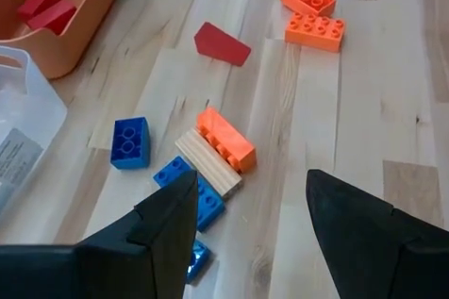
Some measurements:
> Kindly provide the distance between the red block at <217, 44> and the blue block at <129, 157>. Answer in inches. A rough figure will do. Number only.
7
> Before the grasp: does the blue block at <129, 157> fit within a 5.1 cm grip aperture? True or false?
True.
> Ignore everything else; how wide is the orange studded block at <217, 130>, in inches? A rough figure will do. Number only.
1
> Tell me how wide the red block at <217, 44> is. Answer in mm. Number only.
33
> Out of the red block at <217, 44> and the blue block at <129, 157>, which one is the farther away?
red block
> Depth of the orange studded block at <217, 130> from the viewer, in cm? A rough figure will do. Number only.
29
